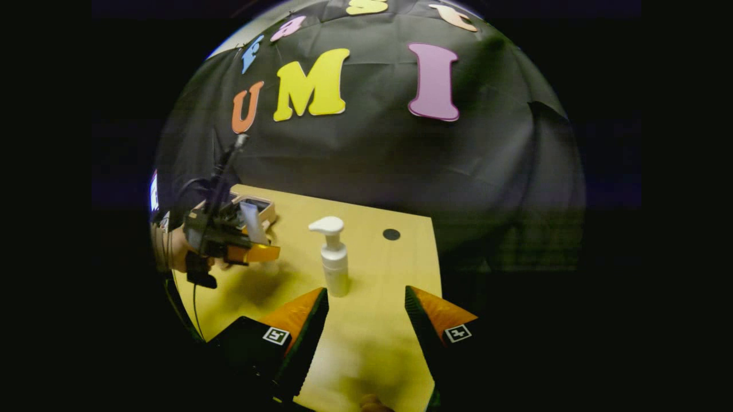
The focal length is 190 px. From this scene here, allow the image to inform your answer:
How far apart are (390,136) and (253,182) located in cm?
71.3

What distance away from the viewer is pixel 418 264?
46.4 cm

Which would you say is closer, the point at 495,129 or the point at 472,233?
the point at 495,129

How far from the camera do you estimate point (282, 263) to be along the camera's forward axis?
0.454 m

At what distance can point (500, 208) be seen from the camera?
2.021 feet

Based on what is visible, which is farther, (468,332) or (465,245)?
(465,245)

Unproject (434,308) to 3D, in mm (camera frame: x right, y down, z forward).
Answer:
(48, 65, 109)

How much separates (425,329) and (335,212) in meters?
0.606

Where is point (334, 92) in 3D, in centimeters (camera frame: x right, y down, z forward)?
(-10.0, -51.4, 50.1)

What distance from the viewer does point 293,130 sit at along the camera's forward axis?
62.4cm

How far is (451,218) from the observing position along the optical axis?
701mm

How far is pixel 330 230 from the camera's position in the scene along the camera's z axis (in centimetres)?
25.7

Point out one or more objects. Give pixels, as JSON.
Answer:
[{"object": "suitcase", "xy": [260, 209]}]

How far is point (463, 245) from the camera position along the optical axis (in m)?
0.770

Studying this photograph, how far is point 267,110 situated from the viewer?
58.8 cm

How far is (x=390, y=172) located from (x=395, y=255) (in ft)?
1.110

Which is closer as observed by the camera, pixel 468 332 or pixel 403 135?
pixel 468 332

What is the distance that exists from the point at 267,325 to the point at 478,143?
719 millimetres
